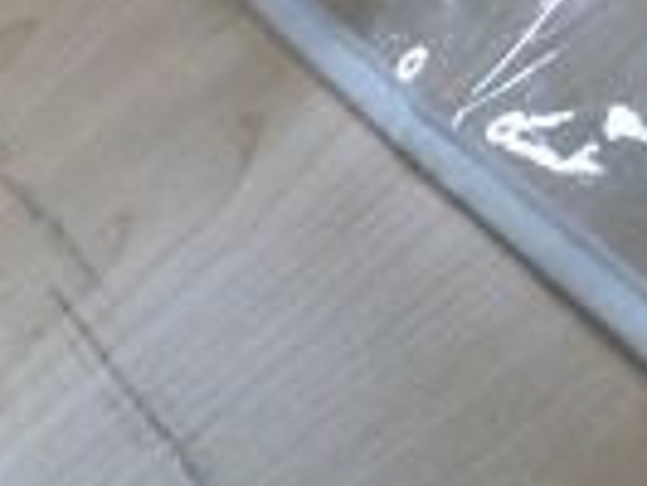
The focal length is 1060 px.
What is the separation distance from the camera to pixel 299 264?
20.7cm

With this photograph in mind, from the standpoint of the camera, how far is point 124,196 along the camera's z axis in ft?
0.724

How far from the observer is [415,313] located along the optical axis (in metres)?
0.198

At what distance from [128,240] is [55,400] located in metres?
0.036

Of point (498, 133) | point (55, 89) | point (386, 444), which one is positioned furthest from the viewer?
point (55, 89)

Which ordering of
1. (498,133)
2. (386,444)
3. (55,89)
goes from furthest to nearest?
(55,89) → (498,133) → (386,444)

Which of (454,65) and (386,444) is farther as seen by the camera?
(454,65)

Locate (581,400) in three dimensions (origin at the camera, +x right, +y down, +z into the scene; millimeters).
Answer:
(45, 28, 186)

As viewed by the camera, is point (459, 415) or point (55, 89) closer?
point (459, 415)

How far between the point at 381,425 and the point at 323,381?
0.014m

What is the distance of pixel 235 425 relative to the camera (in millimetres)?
195

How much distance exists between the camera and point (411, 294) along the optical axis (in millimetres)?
200

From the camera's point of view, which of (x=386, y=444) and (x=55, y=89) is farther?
(x=55, y=89)

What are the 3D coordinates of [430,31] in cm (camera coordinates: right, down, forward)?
(2.2, -4.3, 22.4)

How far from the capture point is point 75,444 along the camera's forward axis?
0.651 ft

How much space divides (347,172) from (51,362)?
70 millimetres

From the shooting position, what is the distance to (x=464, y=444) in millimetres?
186

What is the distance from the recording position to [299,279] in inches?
8.09

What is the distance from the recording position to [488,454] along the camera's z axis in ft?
0.607

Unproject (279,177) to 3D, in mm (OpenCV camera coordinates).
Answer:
(-9, -13, 216)

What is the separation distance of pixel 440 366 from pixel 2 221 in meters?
0.098

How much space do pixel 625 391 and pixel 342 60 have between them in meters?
0.089

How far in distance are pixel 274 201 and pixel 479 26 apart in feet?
0.182
